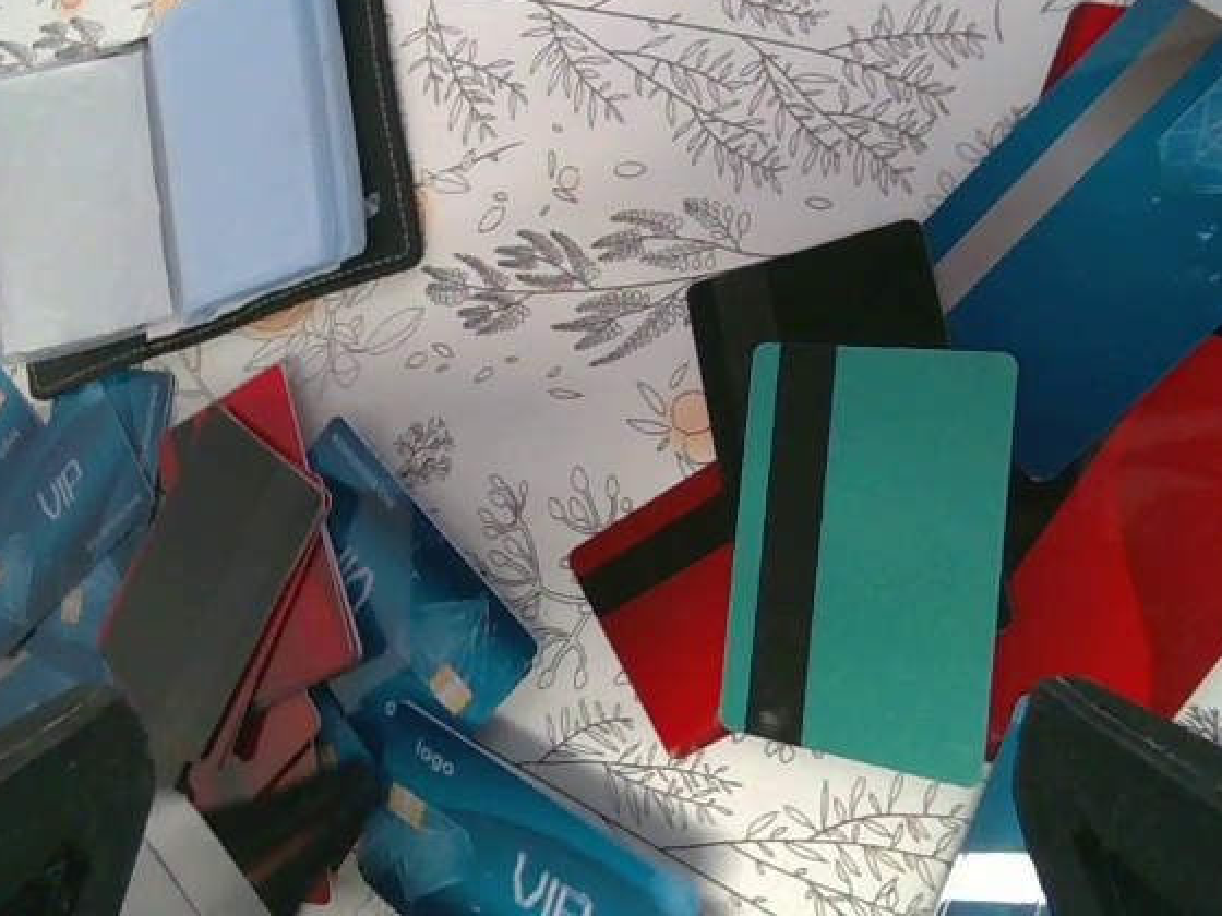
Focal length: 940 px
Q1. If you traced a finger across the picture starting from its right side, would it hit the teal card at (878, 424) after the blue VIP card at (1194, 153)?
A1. yes

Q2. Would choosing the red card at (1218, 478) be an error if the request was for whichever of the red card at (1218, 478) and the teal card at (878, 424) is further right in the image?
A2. no

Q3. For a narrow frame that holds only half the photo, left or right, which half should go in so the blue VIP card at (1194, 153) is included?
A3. right

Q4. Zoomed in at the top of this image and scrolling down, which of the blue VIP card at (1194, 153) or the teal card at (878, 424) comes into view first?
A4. the blue VIP card

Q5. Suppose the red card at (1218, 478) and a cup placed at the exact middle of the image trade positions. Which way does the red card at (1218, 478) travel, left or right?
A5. left

